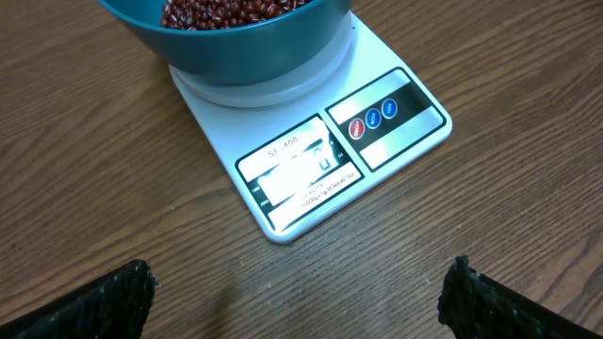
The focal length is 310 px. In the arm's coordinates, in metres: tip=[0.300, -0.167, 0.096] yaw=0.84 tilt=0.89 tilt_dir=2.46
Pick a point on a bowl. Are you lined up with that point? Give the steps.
Bowl: at (241, 56)
Going straight down, the gripper lands at: (312, 295)
Error right in the picture ≈ -0.034 m
Error up in the picture ≈ 0.112 m
Picture right, in the arm's axes = (cos(yaw), sin(yaw)) = (cos(0.84), sin(0.84)) = (0.667, 0.745)
Picture up, in the arm's axes = (-sin(yaw), cos(yaw)) = (-0.745, 0.667)
Move = error right × picture right + error up × picture up = -0.034 × (0.667, 0.745) + 0.112 × (-0.745, 0.667) = (-0.106, 0.049) m
Target = tip + move = (0.300, -0.167) + (-0.106, 0.049) = (0.194, -0.118) m
Length of the move = √((-0.106)² + 0.049²) = 0.117 m
Lined up (within 0.02 m)? 0.117 ≥ 0.02, so no
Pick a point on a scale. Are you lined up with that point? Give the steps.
Scale: at (317, 131)
Going straight down, the gripper lands at: (312, 295)
Error right in the picture ≈ 0.005 m
Error up in the picture ≈ 0.104 m
Picture right, in the arm's axes = (cos(yaw), sin(yaw)) = (cos(0.84), sin(0.84)) = (0.667, 0.745)
Picture up, in the arm's axes = (-sin(yaw), cos(yaw)) = (-0.745, 0.667)
Move = error right × picture right + error up × picture up = 0.005 × (0.667, 0.745) + 0.104 × (-0.745, 0.667) = (-0.074, 0.073) m
Target = tip + move = (0.300, -0.167) + (-0.074, 0.073) = (0.226, -0.094) m
Length of the move = √((-0.074)² + 0.073²) = 0.104 m
Lined up (within 0.02 m)? 0.104 ≥ 0.02, so no
